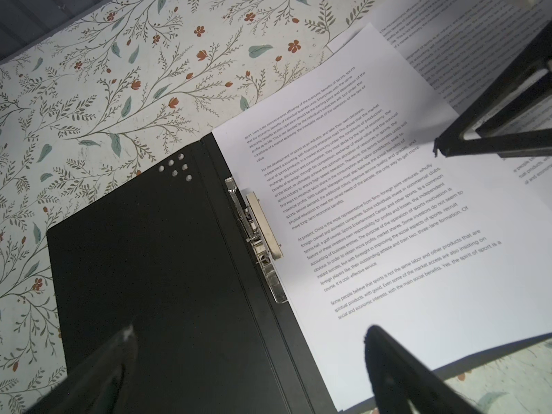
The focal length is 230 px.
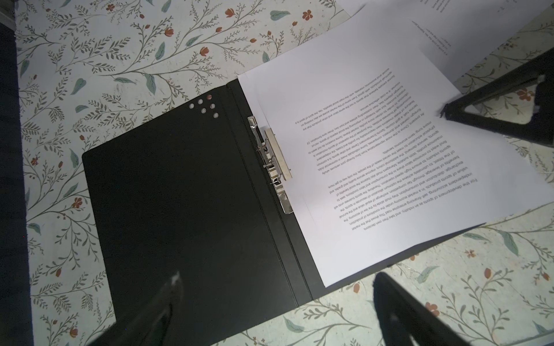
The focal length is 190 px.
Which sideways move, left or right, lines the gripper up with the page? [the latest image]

Right

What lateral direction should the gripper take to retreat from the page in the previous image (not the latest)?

Left

